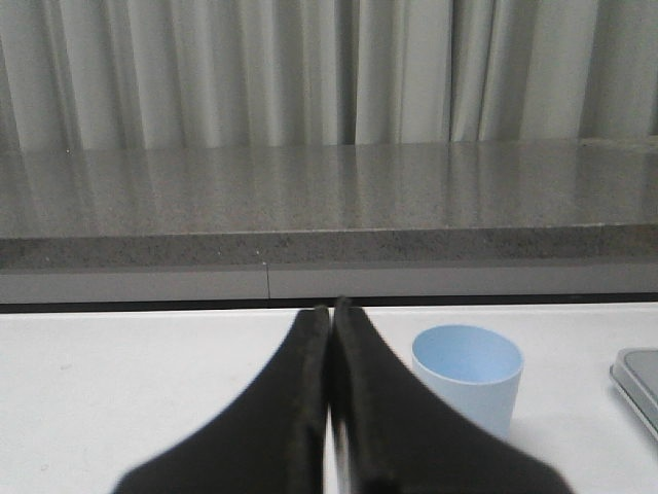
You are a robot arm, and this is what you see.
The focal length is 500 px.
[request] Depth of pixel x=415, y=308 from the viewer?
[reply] 0.598 metres
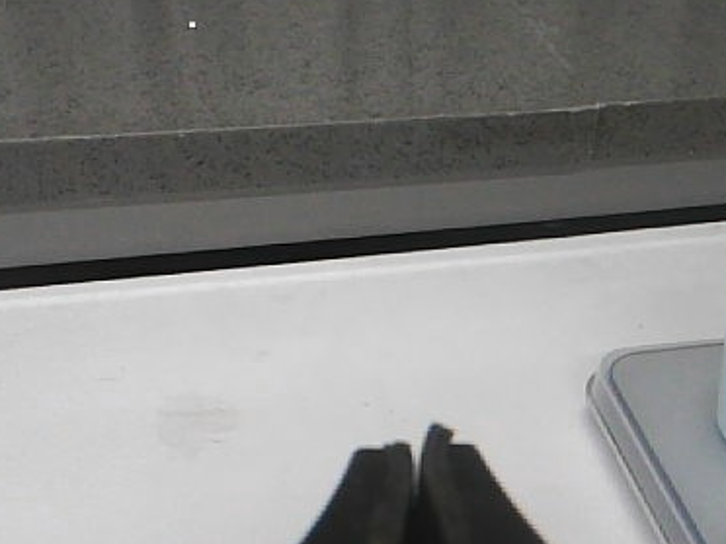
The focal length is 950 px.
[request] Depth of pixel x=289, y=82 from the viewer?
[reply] 0.588 metres
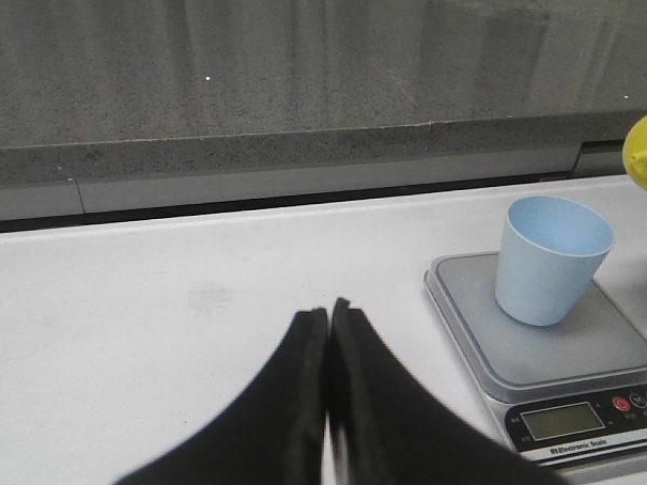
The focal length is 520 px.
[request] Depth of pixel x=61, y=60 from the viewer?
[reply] 0.677 metres
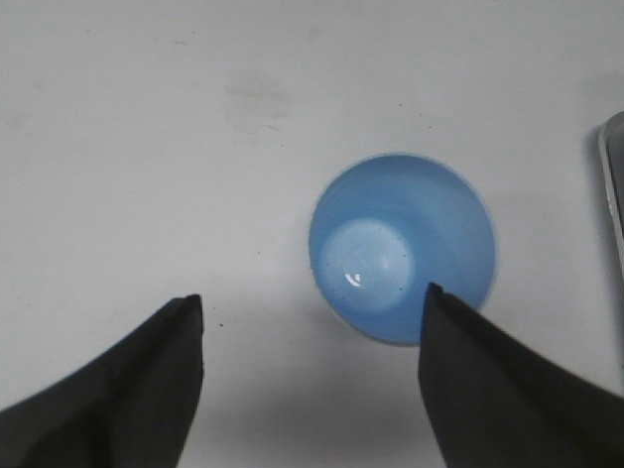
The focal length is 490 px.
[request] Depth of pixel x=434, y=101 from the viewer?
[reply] 0.292 metres
